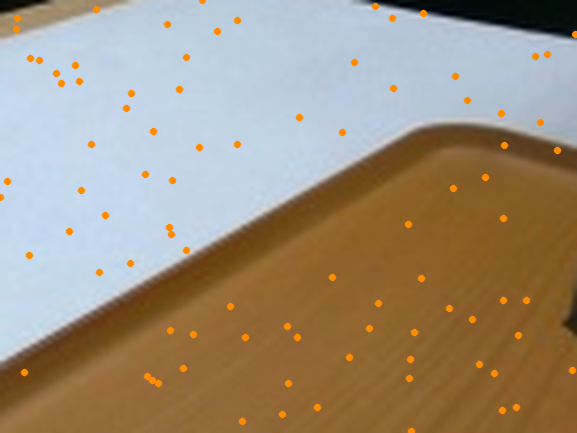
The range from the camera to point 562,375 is twelve inches.
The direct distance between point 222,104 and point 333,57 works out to five inches.
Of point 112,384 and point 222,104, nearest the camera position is point 112,384.
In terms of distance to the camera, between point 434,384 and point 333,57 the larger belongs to point 333,57.
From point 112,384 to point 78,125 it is nine inches.
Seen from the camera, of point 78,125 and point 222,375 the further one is point 78,125.
